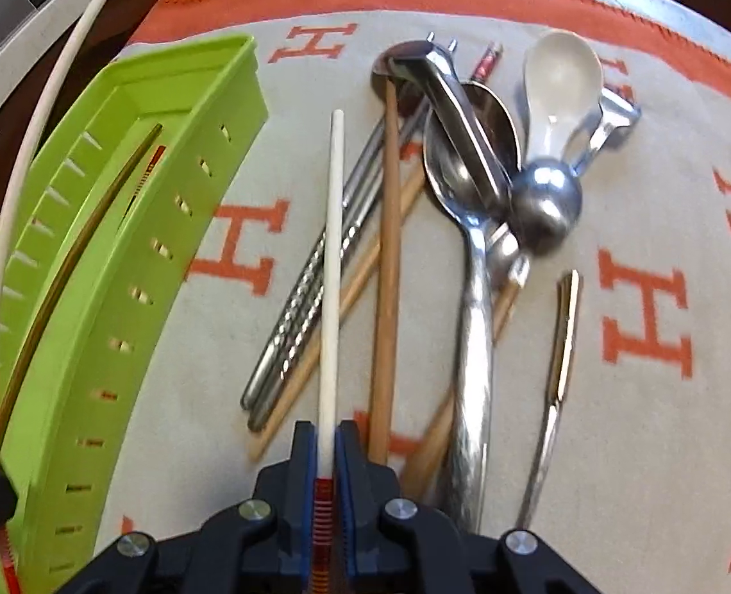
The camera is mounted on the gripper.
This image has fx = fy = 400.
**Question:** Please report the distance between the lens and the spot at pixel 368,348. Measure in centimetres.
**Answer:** 13.7 cm

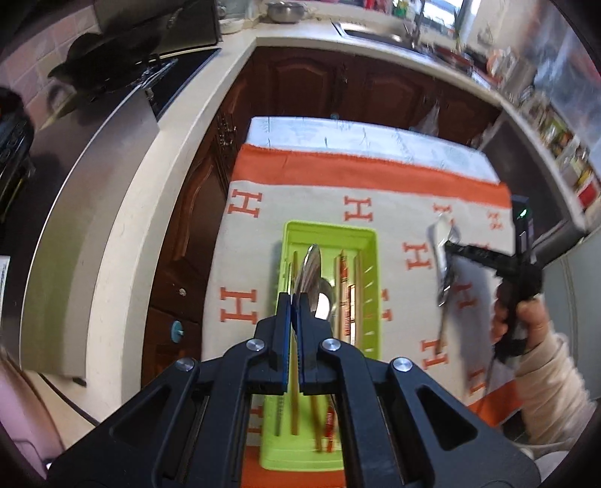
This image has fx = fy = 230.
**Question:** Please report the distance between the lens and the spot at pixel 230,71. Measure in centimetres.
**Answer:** 40.4 cm

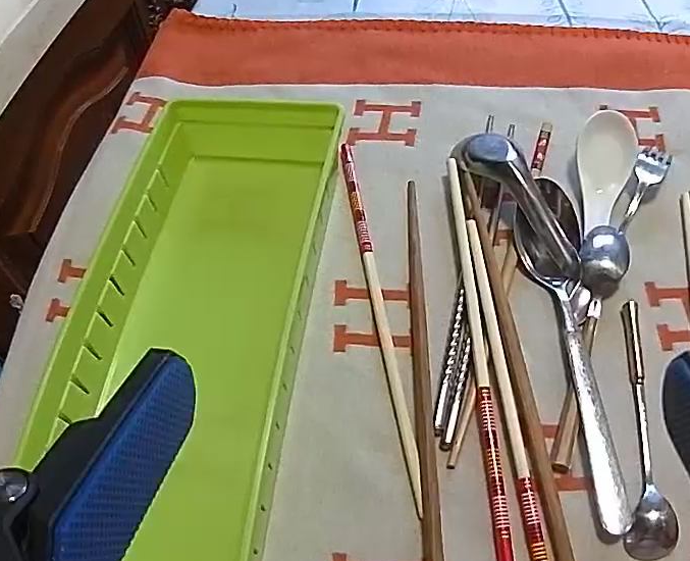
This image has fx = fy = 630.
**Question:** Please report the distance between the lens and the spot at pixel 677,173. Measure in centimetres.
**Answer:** 37.3 cm

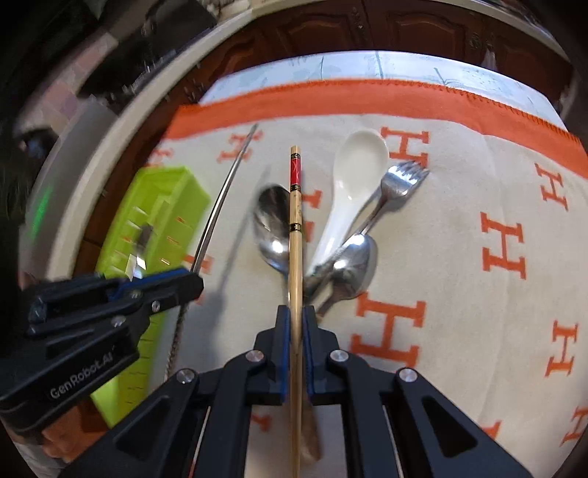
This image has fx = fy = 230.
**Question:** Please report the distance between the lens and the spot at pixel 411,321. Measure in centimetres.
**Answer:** 12.6 cm

